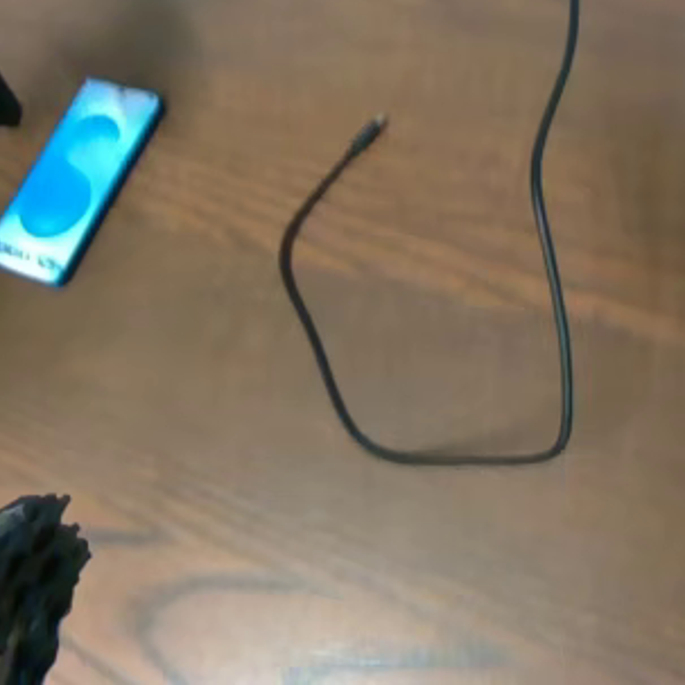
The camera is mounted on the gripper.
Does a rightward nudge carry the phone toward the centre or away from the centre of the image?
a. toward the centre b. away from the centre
a.

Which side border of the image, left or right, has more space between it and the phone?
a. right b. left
a.

